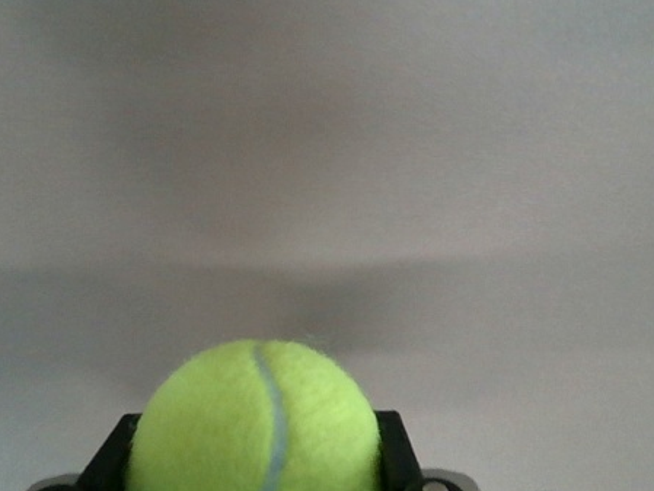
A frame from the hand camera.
camera-to-tennis ball at (x=252, y=461) distance (centimeters): 11.4
distance from camera to the point at (x=557, y=222) (centimeters): 17.7
the point at (x=45, y=458) depth from viewpoint (centimeters): 21.8
camera depth of the point at (x=603, y=306) (centimeters): 19.3
dist the point at (x=251, y=369) to the tennis ball at (x=252, y=461) (centimeters): 2.1
camera distance the point at (x=8, y=464) minus the point at (x=431, y=110) (centimeters): 6.1
range to the point at (x=174, y=346) (centimeters): 19.4
the point at (x=251, y=369) depth (centimeters): 12.8
